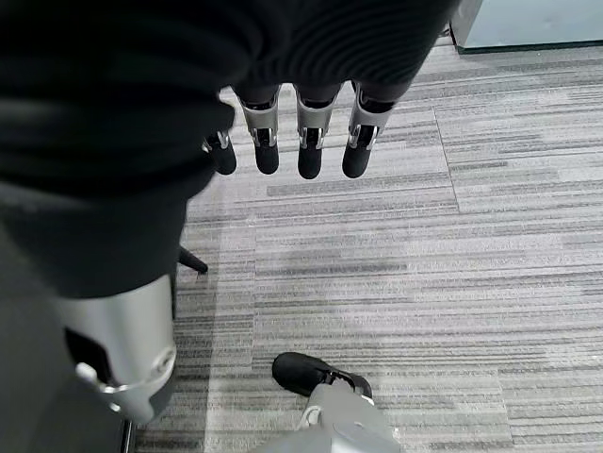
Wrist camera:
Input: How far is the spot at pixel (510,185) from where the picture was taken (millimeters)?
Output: 637 mm
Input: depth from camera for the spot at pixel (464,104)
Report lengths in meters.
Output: 0.724 m
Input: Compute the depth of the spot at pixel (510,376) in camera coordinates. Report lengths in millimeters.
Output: 519 mm
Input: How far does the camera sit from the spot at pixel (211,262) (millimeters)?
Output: 680 mm
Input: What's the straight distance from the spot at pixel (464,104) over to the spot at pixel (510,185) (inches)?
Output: 9.2 in
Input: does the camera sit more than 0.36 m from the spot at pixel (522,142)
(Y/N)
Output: Y
